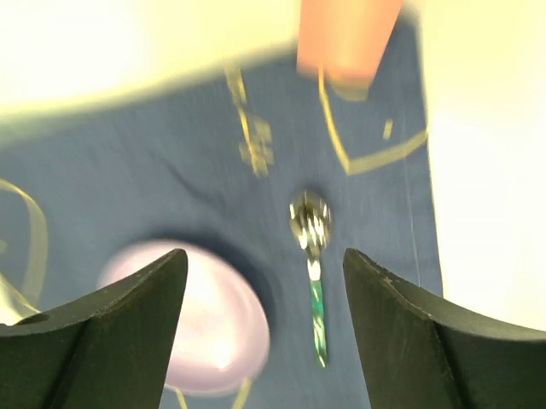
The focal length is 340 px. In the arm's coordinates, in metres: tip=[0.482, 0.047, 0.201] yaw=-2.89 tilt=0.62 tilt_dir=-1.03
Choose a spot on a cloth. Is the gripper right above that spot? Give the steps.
Cloth: pixel (164, 166)
Going straight down, the gripper lands at: (305, 176)
Gap right in the image ≈ -0.147 m
Gap up in the image ≈ 0.004 m
Image right, in the arm's axes = (cos(yaw), sin(yaw)) = (cos(-2.89), sin(-2.89)) = (-0.969, -0.249)
Image up, in the arm's axes = (-sin(yaw), cos(yaw)) = (0.249, -0.969)
Move = gap right · image right + gap up · image up = -0.147 · (-0.969, -0.249) + 0.004 · (0.249, -0.969) = (0.143, 0.033) m
Target = tip + move = (0.482, 0.047) + (0.143, 0.033) = (0.625, 0.080) m
Length of the move = √(0.143² + 0.033²) = 0.147 m
Lined up (within 0.02 m)? 0.147 ≥ 0.02, so no
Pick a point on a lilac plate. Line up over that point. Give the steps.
Lilac plate: pixel (220, 348)
Going straight down, the gripper lands at: (305, 176)
Gap right in the image ≈ -0.096 m
Gap up in the image ≈ -0.219 m
Image right, in the arm's axes = (cos(yaw), sin(yaw)) = (cos(-2.89), sin(-2.89)) = (-0.969, -0.249)
Image up, in the arm's axes = (-sin(yaw), cos(yaw)) = (0.249, -0.969)
Move = gap right · image right + gap up · image up = -0.096 · (-0.969, -0.249) + (-0.219) · (0.249, -0.969) = (0.038, 0.236) m
Target = tip + move = (0.482, 0.047) + (0.038, 0.236) = (0.520, 0.283) m
Length of the move = √(0.038² + 0.236²) = 0.239 m
Already lined up (within 0.02 m)? 0.239 ≥ 0.02, so no
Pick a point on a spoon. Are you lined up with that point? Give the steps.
Spoon: pixel (310, 210)
Going straight down, the gripper lands at: (305, 176)
Gap right in the image ≈ 0.007 m
Gap up in the image ≈ -0.033 m
Image right, in the arm's axes = (cos(yaw), sin(yaw)) = (cos(-2.89), sin(-2.89)) = (-0.969, -0.249)
Image up, in the arm's axes = (-sin(yaw), cos(yaw)) = (0.249, -0.969)
Move = gap right · image right + gap up · image up = 0.007 · (-0.969, -0.249) + (-0.033) · (0.249, -0.969) = (-0.015, 0.030) m
Target = tip + move = (0.482, 0.047) + (-0.015, 0.030) = (0.467, 0.077) m
Length of the move = √((-0.015)² + 0.030²) = 0.034 m
Lined up (within 0.02 m)? 0.034 ≥ 0.02, so no
